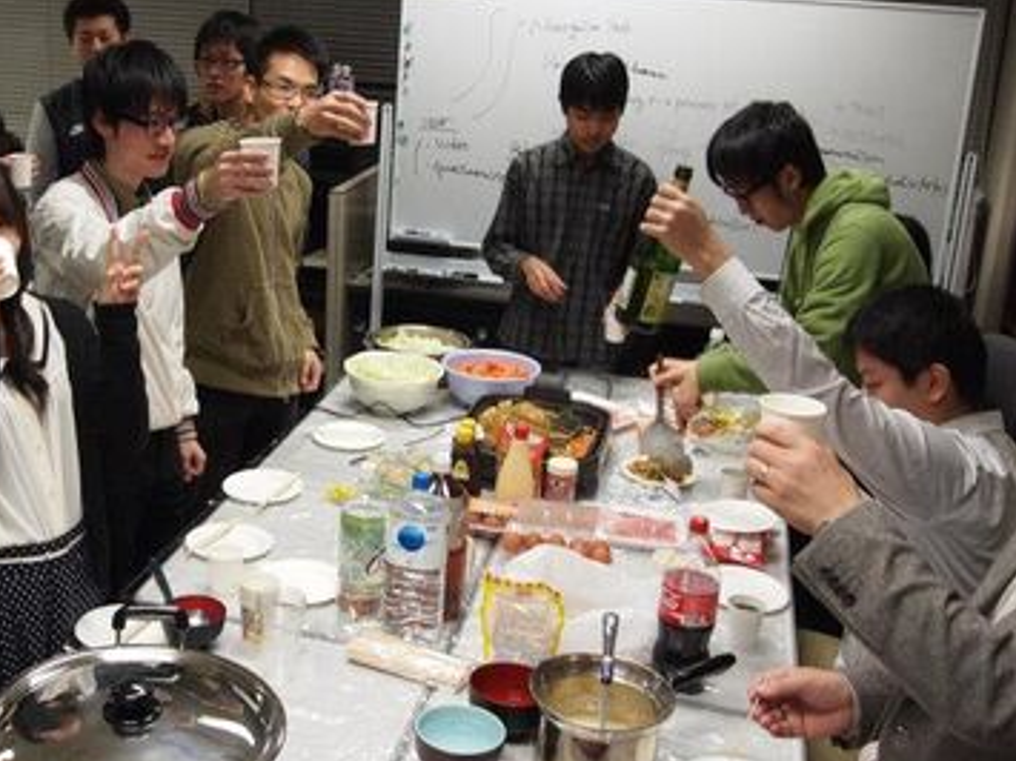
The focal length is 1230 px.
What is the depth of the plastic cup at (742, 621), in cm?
188.4
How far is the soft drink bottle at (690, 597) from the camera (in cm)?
176.5
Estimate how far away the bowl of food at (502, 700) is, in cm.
160.8
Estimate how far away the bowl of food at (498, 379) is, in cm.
286.5
